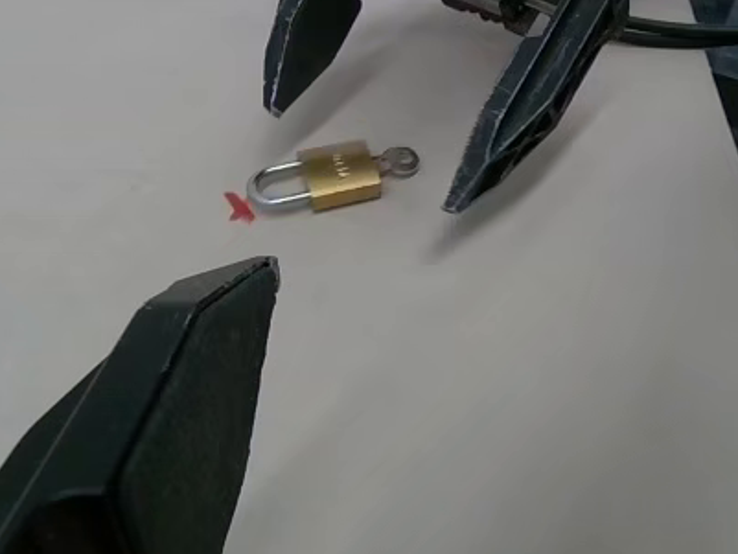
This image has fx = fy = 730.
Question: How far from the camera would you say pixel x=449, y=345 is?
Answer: Looks like 19.9 centimetres.

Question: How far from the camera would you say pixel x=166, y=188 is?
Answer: Looks like 23.6 centimetres.

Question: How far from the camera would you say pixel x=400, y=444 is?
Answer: Looks like 18.1 centimetres.

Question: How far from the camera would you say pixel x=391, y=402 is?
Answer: Looks like 18.8 centimetres.

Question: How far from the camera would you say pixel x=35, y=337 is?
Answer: Looks like 19.8 centimetres.

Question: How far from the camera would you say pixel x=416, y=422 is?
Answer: Looks like 18.4 centimetres.

